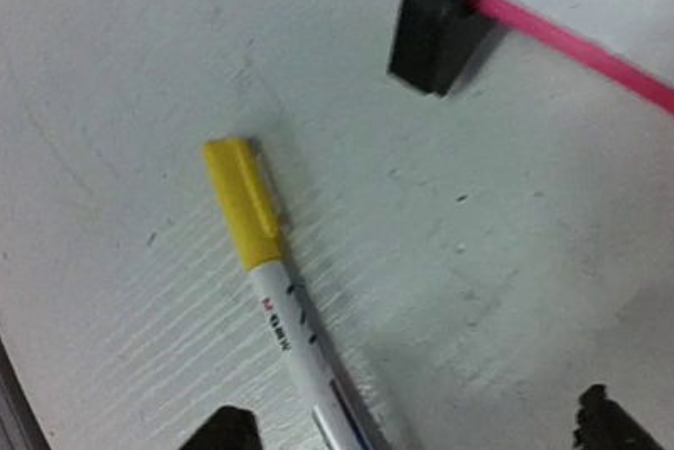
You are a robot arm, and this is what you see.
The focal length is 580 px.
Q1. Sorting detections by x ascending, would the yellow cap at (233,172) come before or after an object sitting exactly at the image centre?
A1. before

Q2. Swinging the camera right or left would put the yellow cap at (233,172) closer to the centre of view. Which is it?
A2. left

